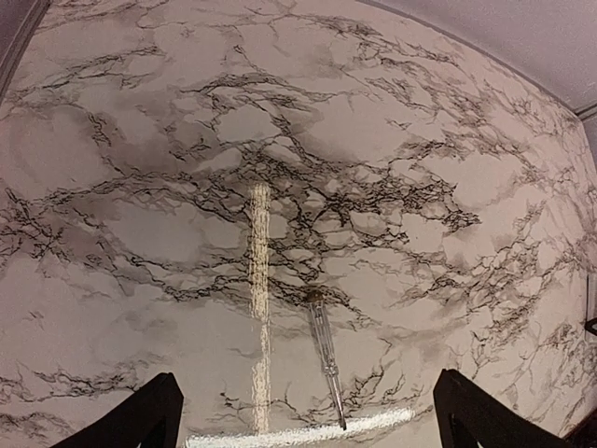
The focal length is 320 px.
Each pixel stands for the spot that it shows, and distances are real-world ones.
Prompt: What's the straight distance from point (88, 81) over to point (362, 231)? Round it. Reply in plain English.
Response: It comes to 31 cm.

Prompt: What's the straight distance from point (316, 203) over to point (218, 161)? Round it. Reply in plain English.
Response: It comes to 9 cm.

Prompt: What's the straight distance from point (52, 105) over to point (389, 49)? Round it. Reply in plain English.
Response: It comes to 40 cm.

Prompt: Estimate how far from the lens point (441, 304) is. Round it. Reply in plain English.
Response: The depth is 30 cm.

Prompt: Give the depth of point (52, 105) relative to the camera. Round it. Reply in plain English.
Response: 22 cm from the camera.

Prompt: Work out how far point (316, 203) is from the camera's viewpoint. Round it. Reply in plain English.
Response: Depth: 28 cm.

